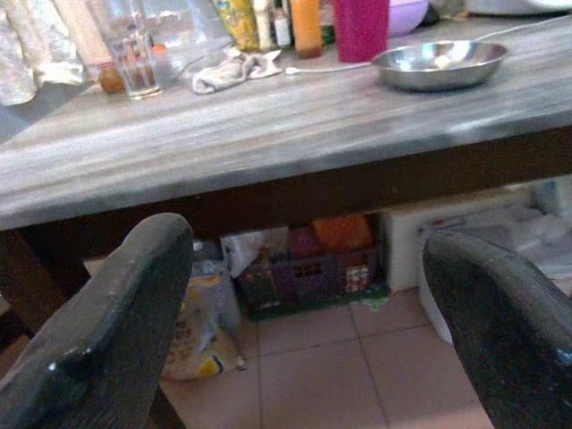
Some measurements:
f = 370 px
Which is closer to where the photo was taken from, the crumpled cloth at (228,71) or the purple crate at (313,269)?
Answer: The crumpled cloth.
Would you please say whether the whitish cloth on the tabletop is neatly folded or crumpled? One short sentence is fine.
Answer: The whitish cloth on the tabletop is crumpled.
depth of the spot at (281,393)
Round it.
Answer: About 0.86 m.
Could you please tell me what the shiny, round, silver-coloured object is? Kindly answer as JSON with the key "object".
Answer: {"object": "metal bowl"}
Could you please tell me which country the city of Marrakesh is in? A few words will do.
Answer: Morocco, in North Africa
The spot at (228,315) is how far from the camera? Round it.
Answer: About 0.97 m.
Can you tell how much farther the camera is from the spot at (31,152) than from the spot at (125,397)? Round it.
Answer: About 0.38 m.
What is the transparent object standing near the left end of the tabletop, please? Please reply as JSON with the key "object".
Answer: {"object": "drinking glass"}
